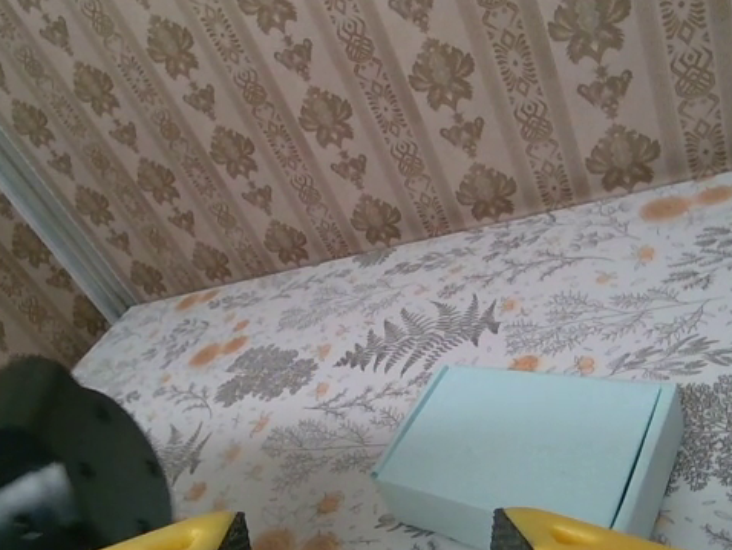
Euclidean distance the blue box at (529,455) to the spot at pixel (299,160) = 19 inches
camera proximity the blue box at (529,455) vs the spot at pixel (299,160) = the blue box at (529,455)
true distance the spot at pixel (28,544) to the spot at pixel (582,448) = 10 inches
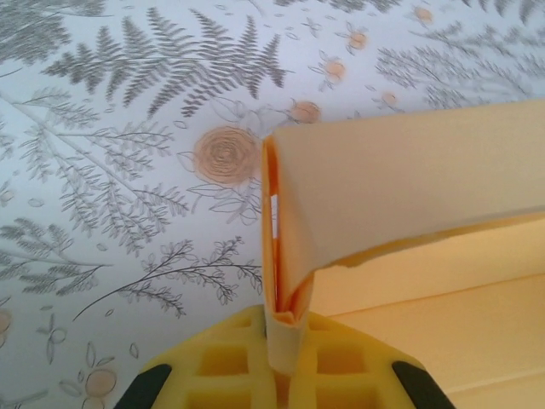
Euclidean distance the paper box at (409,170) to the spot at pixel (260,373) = 2 inches
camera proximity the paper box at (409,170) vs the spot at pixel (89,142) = the paper box at (409,170)
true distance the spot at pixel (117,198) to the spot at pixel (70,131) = 2 inches
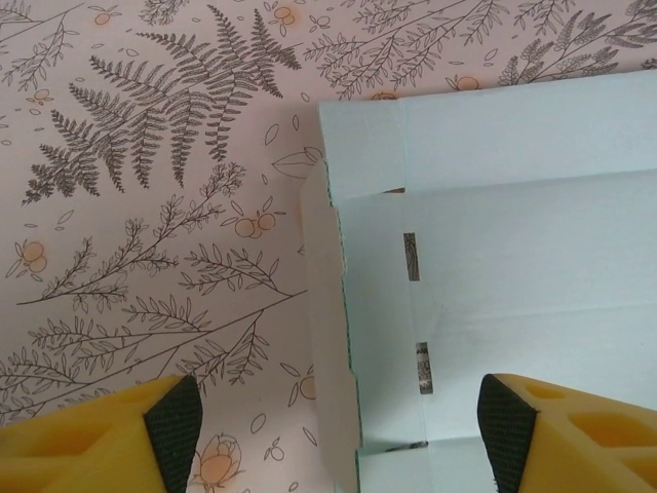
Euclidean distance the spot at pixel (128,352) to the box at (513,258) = 7 inches
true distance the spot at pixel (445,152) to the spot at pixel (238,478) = 7 inches
